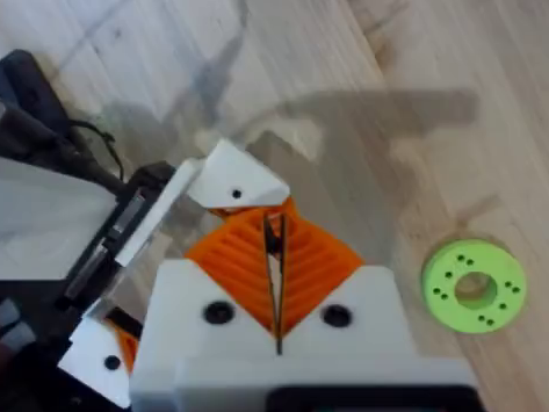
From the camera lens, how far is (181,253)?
44.4cm

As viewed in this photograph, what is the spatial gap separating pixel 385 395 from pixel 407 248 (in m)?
0.325

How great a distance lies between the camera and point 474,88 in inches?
14.69

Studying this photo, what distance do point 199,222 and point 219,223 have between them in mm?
22

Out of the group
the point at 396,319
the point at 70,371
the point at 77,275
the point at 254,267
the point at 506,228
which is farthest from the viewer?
the point at 506,228

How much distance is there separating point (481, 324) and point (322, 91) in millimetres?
262

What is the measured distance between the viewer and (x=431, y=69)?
374 mm

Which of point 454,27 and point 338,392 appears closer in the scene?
point 338,392

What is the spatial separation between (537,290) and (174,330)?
39.4 cm

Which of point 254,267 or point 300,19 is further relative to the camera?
point 300,19

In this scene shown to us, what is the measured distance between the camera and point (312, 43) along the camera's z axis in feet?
1.250

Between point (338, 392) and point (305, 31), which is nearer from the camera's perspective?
point (338, 392)

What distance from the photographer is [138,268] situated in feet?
1.484

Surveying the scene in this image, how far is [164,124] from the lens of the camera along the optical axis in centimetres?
41.4

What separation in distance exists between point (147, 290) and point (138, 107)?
7.64 inches

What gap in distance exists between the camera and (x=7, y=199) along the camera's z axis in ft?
0.607

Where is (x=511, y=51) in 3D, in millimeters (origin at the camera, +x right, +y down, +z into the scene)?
(202, -132, 363)

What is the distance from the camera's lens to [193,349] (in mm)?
123

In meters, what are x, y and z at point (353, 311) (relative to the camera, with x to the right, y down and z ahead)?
(0.026, 0.034, 0.139)

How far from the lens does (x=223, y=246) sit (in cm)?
17.1

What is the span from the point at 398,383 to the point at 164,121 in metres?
0.360

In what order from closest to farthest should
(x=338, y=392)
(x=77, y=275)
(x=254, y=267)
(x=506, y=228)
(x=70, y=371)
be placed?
(x=338, y=392) < (x=254, y=267) < (x=77, y=275) < (x=70, y=371) < (x=506, y=228)

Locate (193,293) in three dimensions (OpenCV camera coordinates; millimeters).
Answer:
(-28, 30, 149)
